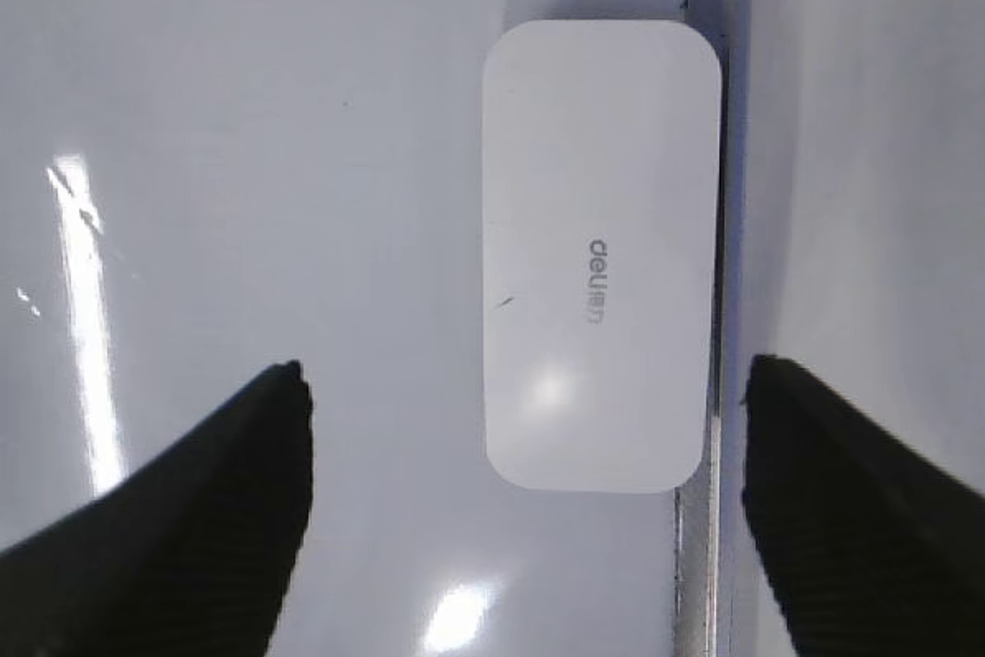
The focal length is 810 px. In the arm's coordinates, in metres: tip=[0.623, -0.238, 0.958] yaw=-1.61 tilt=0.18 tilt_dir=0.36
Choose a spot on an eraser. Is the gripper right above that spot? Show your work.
Eraser: at (603, 253)
Going straight down, the gripper lands at: (542, 249)
Offset right in the image ≈ 0.015 m
Offset up in the image ≈ -0.001 m
Image right, in the arm's axes = (cos(yaw), sin(yaw)) = (cos(-1.61), sin(-1.61)) = (-0.039, -0.999)
Image up, in the arm's axes = (-sin(yaw), cos(yaw)) = (0.999, -0.039)
Move = offset right × image right + offset up × image up = 0.015 × (-0.039, -0.999) + (-0.001) × (0.999, -0.039) = (-0.002, -0.015) m
Goal = tip + move = (0.623, -0.238) + (-0.002, -0.015) = (0.621, -0.253) m
Length of the move = √((-0.002)² + (-0.015)²) = 0.015 m
Lined up (within 0.02 m)? 0.015 < 0.02, so yes
